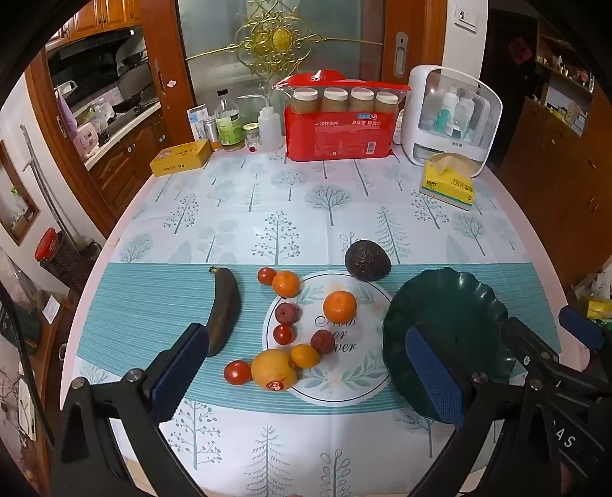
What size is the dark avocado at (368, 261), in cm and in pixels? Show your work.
Real size ≈ 5.9 cm
Opposite edges: (368, 240), (368, 280)
Size in pixels = 280 − 240 = 40 px
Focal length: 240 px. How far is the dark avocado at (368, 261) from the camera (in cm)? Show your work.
Depth = focal length × real size ÷ size in pixels = 240 × 5.9 ÷ 40 = 35.4 cm
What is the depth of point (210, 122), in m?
0.566
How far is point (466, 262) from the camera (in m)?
0.367
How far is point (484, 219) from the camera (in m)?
0.433
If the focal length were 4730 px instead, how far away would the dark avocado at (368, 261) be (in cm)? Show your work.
Depth = focal length × real size ÷ size in pixels = 4730 × 5.9 ÷ 40 = 697.7 cm
